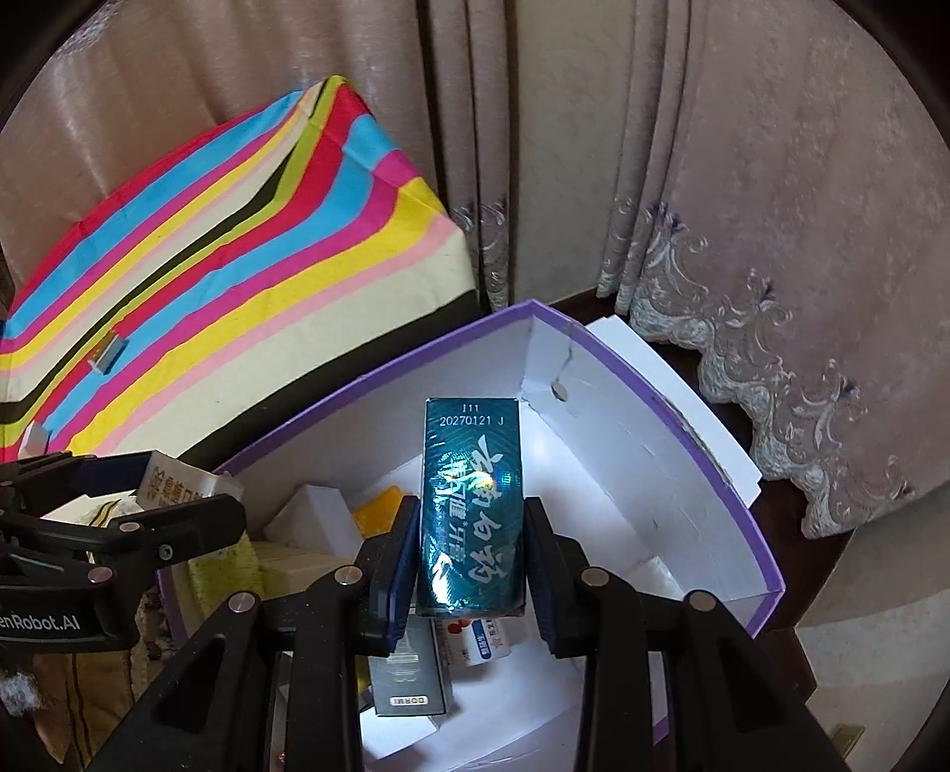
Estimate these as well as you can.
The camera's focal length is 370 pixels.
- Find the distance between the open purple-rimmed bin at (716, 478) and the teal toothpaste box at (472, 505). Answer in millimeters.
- Roughly 148 millimeters in a straight line.
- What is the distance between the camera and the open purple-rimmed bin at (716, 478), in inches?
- That's 6.4 inches.
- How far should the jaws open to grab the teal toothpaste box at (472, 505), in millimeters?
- I'd say 29 millimeters.
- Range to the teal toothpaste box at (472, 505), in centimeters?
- 10.1 centimeters, roughly.
